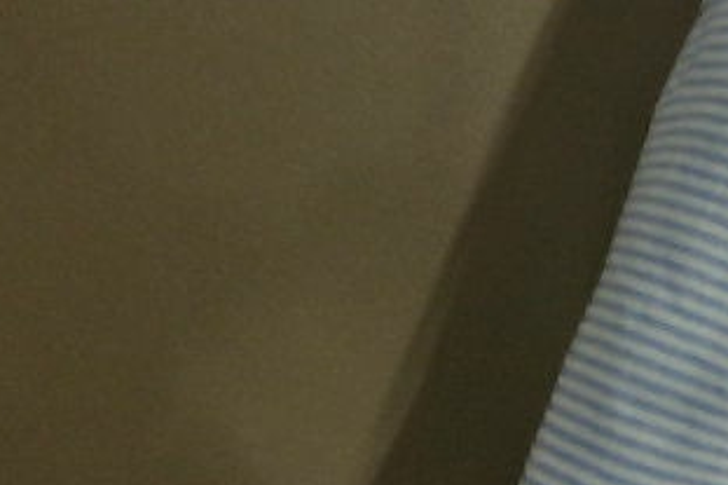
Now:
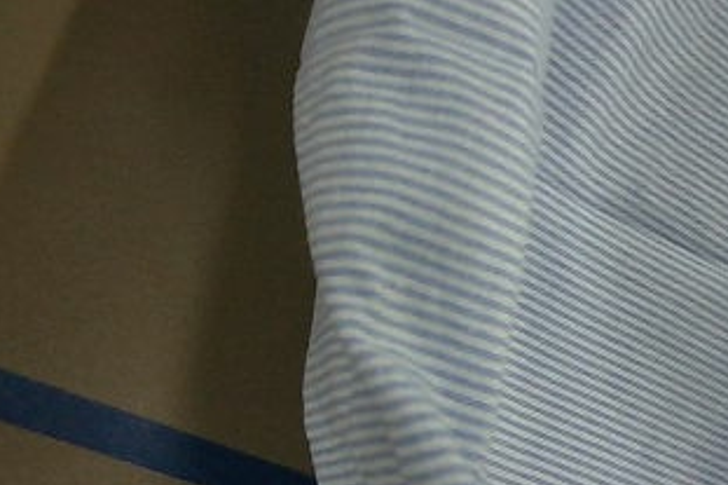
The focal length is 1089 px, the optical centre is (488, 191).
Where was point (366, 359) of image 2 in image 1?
moved
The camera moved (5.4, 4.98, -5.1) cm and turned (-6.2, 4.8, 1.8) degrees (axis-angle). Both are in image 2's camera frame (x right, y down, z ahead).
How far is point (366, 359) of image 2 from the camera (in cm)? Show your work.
Match in image 1: it moved, so can't triangulate
Depth by eye ~ 17.4 cm
